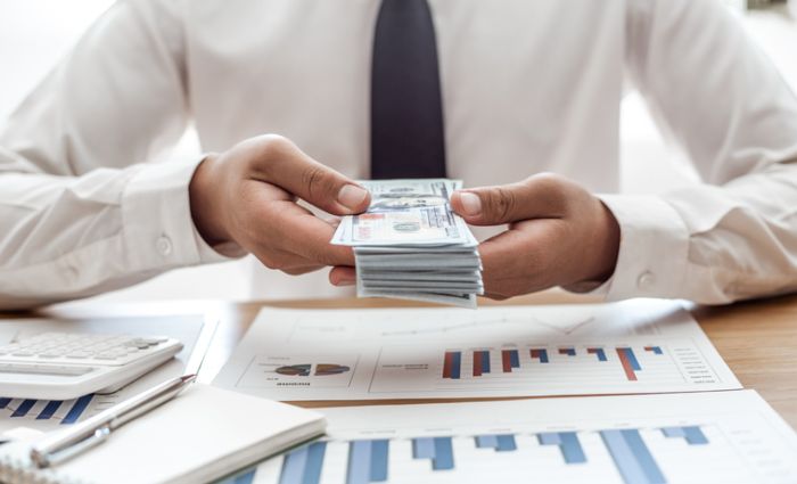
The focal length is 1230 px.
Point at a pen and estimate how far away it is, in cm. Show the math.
Location: (105, 424)
Edges: (33, 461), (195, 375)
Apparent span = sqrt((195 - 33)^2 + (461 - 375)^2) = 183 px
Physical span ≈ 8.5 cm
Depth = focal length * physical span / apparent span = 1230 * 8.5 / 183 = 57.1 cm
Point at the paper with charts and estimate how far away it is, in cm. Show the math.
Location: (474, 354)
Edges: (223, 368), (715, 350)
Apparent span = sqrt((715 - 223)^2 + (368 - 350)^2) = 492 px
Physical span ≈ 28.6 cm
Depth = focal length * physical span / apparent span = 1230 * 28.6 / 492 = 71.5 cm
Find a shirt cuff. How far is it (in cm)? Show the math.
Location: (163, 219)
Edges: (154, 164), (171, 267)
Apparent span = sqrt((171 - 154)^2 + (267 - 164)^2) = 104 px
Physical span ≈ 6.6 cm
Depth = focal length * physical span / apparent span = 1230 * 6.6 / 104 = 78.1 cm
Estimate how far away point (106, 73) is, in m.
0.966
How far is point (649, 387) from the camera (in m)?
0.652
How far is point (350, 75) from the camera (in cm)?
97.8
